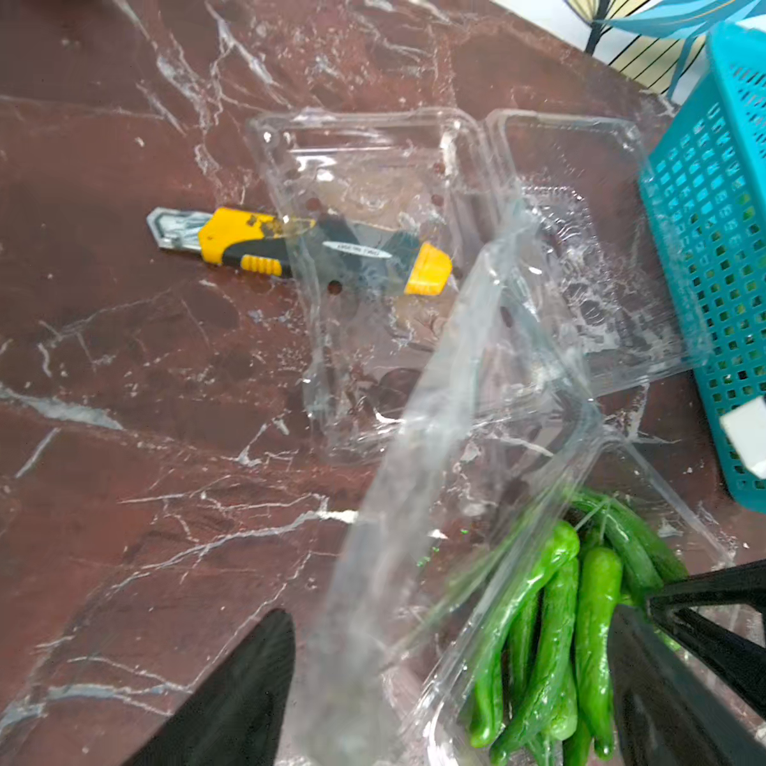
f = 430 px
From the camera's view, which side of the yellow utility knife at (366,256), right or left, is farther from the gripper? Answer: Left
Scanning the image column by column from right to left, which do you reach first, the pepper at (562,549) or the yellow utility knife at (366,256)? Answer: The pepper
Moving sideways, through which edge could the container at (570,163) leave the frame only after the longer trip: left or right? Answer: Left
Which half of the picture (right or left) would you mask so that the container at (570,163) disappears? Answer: Right
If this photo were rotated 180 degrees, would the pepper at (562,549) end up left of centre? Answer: Yes
